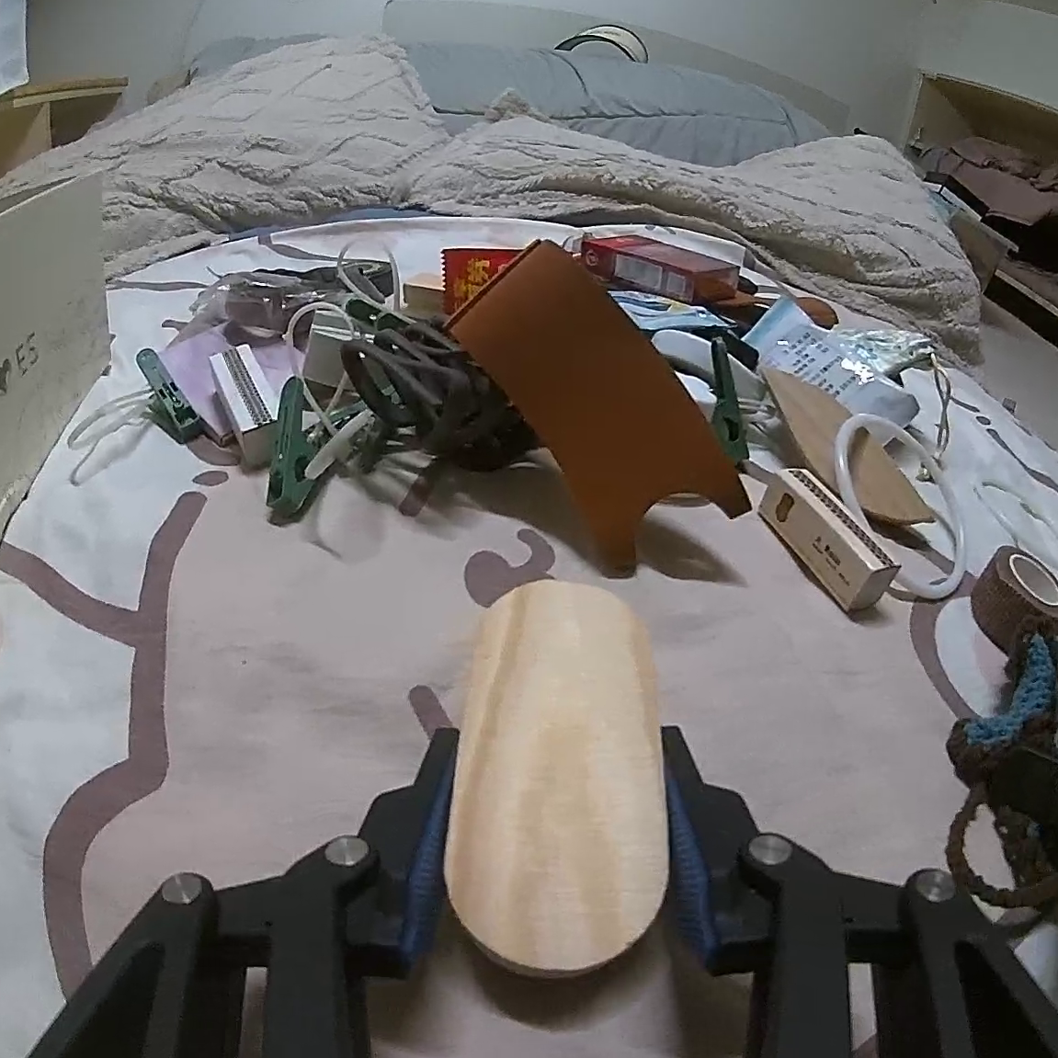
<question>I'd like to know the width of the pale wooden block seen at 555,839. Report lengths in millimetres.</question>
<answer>roughly 38 mm</answer>
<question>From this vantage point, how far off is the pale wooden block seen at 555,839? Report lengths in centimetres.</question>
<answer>It's about 8.9 cm away.</answer>
